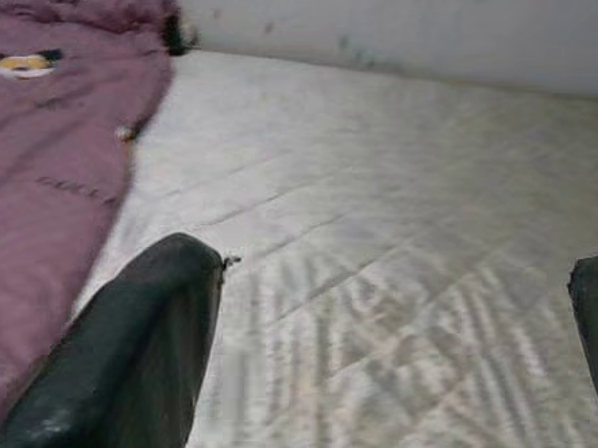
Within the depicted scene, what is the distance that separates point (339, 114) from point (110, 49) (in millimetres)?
474

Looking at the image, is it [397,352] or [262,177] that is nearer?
[397,352]

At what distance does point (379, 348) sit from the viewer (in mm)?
595

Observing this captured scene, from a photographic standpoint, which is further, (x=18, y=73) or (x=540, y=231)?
(x=18, y=73)

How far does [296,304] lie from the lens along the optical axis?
0.64m

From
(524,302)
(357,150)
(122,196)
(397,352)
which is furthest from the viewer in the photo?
(357,150)

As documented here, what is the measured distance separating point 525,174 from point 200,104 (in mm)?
628

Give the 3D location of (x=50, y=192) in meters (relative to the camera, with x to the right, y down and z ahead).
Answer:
(-0.313, -0.039, 0.733)

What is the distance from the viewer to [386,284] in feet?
2.26

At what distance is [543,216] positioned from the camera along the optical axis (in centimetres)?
87.5

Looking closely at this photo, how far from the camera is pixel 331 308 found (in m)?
0.64

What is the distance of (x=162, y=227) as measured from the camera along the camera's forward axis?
2.420 feet

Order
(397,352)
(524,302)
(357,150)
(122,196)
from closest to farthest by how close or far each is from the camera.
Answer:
(397,352) < (524,302) < (122,196) < (357,150)

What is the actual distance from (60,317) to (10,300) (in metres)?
0.05

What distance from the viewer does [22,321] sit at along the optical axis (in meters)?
0.54

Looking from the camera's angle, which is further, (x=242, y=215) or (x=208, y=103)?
(x=208, y=103)

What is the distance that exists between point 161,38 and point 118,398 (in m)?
1.26

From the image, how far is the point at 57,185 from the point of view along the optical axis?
2.449 feet

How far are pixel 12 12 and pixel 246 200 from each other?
0.74m

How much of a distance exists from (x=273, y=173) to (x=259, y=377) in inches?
16.26

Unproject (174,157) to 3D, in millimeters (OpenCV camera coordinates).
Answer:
(-194, -105, 895)

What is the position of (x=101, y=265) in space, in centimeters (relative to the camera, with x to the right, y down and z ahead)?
(-22.9, 4.9, 66.7)

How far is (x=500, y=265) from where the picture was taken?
0.75 metres
